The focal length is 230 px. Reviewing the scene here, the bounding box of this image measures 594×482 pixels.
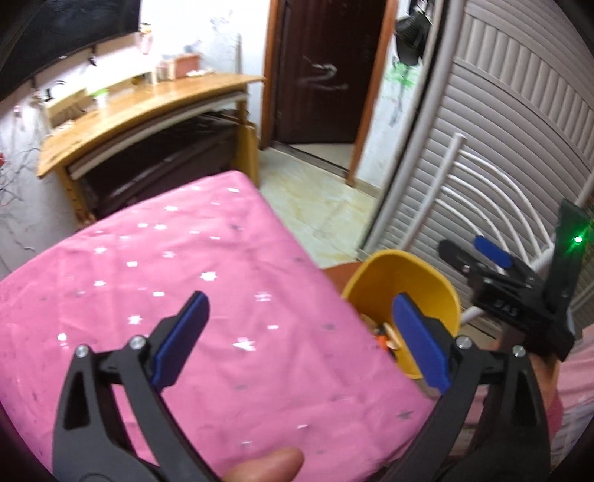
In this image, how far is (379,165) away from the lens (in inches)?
56.63

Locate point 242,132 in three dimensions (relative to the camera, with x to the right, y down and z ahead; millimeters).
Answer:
(-322, -569, 1161)

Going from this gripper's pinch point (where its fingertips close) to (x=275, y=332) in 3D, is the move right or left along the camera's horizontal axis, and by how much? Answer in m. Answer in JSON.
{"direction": "left", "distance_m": 0.021}

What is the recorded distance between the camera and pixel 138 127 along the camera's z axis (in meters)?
0.624

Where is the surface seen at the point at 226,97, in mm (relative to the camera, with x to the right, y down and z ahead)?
(-350, -645, 903)

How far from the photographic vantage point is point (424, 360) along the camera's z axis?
2.83 inches

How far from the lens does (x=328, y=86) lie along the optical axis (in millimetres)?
1632

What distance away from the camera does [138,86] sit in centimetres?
91.4

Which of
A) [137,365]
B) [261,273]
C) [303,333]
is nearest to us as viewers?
[137,365]

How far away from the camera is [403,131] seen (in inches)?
26.64

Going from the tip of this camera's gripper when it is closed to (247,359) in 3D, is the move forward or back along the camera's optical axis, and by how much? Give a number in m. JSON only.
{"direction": "forward", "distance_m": 0.031}

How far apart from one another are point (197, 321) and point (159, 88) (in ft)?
4.349

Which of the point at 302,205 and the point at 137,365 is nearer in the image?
the point at 137,365

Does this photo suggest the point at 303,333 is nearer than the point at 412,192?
Yes

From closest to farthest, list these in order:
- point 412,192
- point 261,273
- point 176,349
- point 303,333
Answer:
point 176,349 → point 303,333 → point 261,273 → point 412,192

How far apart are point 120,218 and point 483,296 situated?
39.6 centimetres

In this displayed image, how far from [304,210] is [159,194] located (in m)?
0.853

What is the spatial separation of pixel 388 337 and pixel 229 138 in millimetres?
1177

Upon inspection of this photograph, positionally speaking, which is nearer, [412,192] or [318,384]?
[318,384]

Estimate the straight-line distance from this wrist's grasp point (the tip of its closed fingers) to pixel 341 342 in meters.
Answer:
0.084

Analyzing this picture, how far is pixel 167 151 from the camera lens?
34.28 inches

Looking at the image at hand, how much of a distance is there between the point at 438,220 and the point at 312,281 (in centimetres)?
78.3

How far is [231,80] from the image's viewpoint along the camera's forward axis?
919 mm

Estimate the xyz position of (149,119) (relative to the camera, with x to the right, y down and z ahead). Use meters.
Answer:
(-0.578, -0.440, 0.657)

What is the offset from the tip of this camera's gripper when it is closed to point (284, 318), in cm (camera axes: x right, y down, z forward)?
(-1.4, 3.9, 6.0)

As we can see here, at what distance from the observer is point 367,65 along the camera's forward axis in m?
1.545

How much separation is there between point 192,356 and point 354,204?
146.4 centimetres
